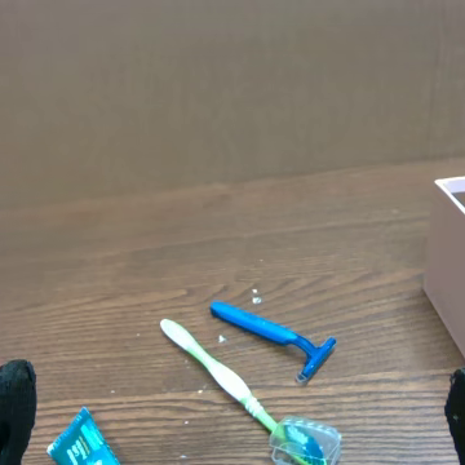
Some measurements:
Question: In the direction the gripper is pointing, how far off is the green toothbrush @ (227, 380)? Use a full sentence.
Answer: In the gripper's forward direction, the gap from the tips to the green toothbrush @ (227, 380) measures 14.9 centimeters.

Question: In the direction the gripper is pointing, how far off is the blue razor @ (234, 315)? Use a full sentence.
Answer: In the gripper's forward direction, the gap from the tips to the blue razor @ (234, 315) measures 21.3 centimeters.

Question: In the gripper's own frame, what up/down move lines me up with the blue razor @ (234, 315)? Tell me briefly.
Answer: The gripper should go 14.2 centimeters down.

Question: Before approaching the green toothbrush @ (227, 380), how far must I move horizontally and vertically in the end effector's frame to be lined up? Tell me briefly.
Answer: It's 1.2 centimeters left and 15.0 centimeters down.

